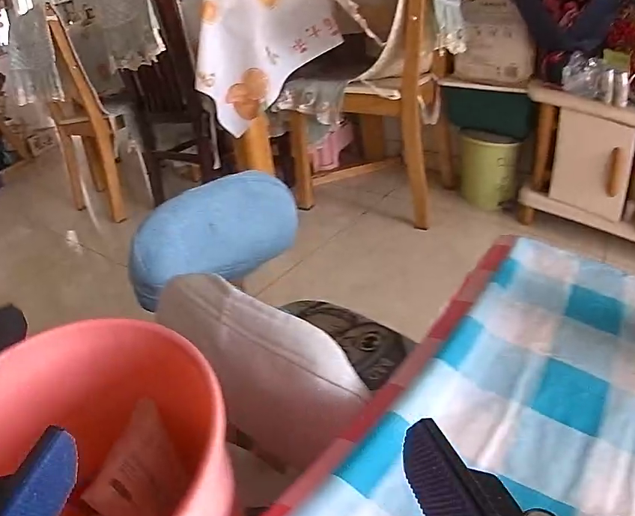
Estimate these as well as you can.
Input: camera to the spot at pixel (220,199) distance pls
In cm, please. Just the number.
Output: 57.7
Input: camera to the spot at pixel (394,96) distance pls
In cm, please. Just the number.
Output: 123.0
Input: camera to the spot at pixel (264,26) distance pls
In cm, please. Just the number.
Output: 112.2
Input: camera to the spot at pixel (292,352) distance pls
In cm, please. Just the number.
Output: 32.2
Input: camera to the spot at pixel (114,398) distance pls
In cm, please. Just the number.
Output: 30.8
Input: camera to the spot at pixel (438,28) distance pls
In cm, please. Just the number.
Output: 110.6
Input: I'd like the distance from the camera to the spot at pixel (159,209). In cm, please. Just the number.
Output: 53.7
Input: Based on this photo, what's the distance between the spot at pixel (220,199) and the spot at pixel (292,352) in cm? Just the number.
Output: 31.0
